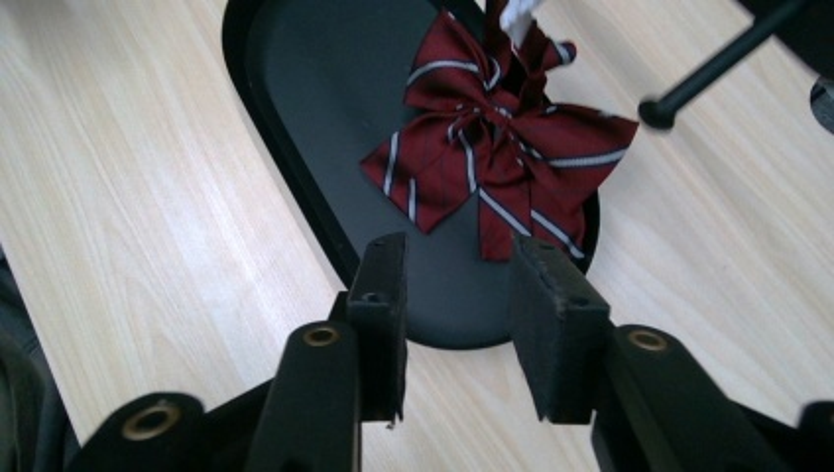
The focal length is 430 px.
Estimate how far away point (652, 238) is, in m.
0.26
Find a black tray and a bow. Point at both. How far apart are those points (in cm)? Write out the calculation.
Black tray: pixel (319, 54), depth: about 29.6 cm
Bow: pixel (510, 148), depth: about 24.4 cm
Difference across the image: about 14.3 cm
Depth difference = 29.6 - 24.4 = 5.2 cm
Total distance = sqrt(difference across the image^2 + depth difference^2) = sqrt(14.3^2 + 5.2^2) = 15.2 cm
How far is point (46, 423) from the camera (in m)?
0.34
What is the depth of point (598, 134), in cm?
21.3
